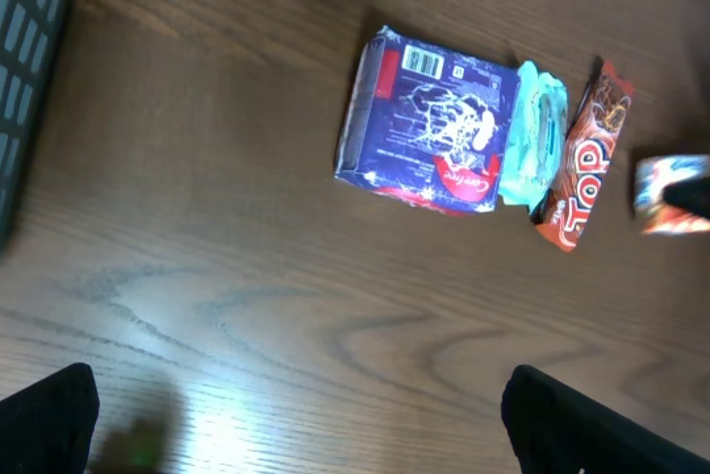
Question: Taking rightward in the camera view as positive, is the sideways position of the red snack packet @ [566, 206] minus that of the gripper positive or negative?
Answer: positive

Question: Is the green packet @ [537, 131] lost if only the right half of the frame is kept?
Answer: no

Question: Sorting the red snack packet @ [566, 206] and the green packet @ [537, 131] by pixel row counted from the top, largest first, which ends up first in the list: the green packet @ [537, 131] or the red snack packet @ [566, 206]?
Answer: the red snack packet

